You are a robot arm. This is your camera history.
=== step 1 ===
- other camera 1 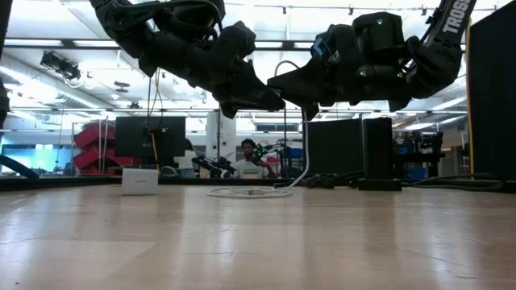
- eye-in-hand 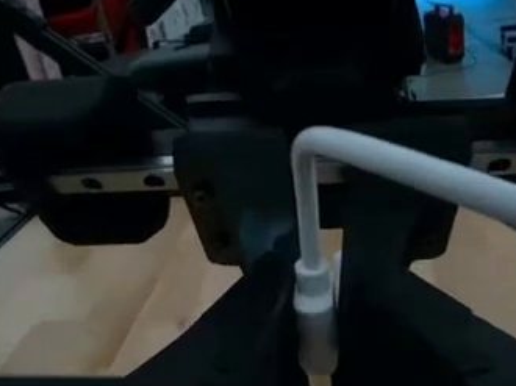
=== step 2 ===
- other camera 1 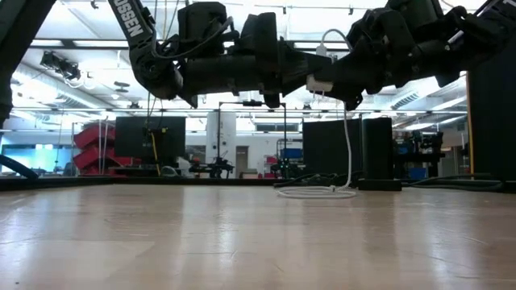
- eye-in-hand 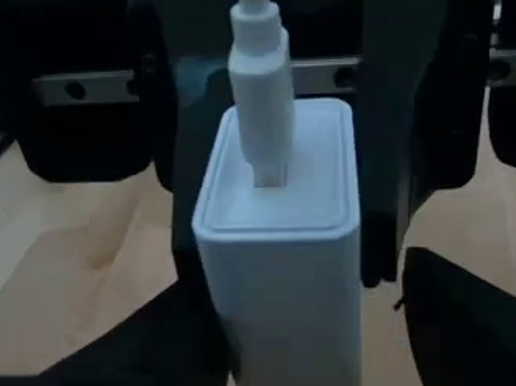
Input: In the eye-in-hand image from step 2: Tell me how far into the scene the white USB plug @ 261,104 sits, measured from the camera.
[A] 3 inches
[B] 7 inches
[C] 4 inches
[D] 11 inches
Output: [A]
